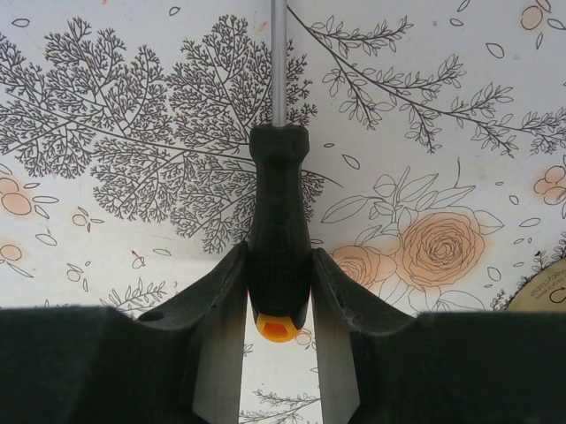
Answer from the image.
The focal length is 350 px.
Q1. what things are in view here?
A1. screwdriver, gripper fingers, floral-patterned surface, part of a round tan object

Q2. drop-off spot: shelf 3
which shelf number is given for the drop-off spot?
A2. shelf 3

Q3. Looking at this photo, what's the depth of the screwdriver seen at (279,238), in millimeters? Tell me briefly.
A3. Maybe 126 mm.

Q4. Tell which is farther away: the spot at pixel (370,23) or the spot at pixel (177,190). Answer in a sentence.
A4. That would be the spot at pixel (177,190).

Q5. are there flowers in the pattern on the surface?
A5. yes, there are orange flowers printed on it.

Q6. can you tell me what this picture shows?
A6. a dark-handled screwdriver sits between two black gripper fingers over a white surface printed with leaves and orange flowers.

Q7. What's the camera depth reading for the spot at pixel (52,203), in millimeters? Tell me briefly.
A7. Roughly 140 mm.

